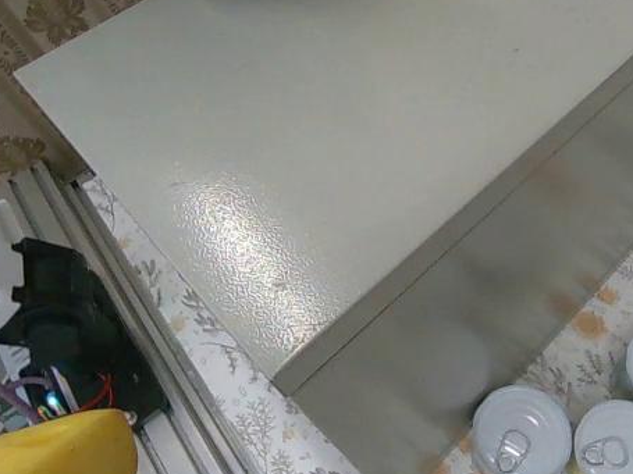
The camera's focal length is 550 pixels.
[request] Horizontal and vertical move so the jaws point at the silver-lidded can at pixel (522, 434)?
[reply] 3.8 inches to the right, 9.7 inches down
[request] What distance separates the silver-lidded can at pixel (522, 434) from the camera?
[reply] 16.3 inches
